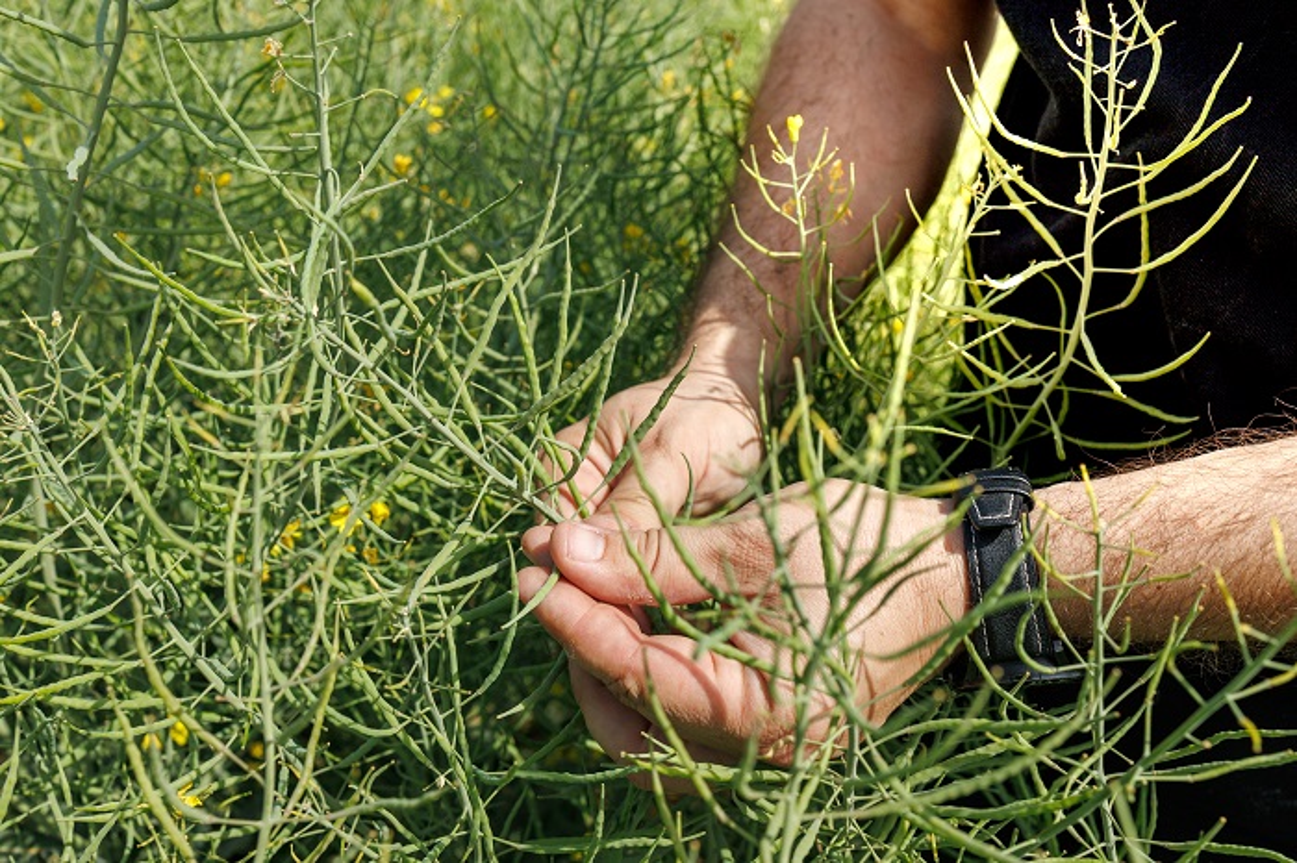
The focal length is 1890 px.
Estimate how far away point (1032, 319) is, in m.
0.718
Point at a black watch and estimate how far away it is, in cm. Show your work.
Pixel: (1021, 575)
Opposite edges: (984, 471), (1029, 682)
Apparent span = sqrt((1029 - 984)**2 + (682 - 471)**2) = 216 px
Real span ~ 6.6 cm
Depth = focal length * real span / apparent span = 1890 * 6.6 / 216 = 57.8 cm
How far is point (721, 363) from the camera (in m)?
0.723
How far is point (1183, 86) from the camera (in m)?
0.640
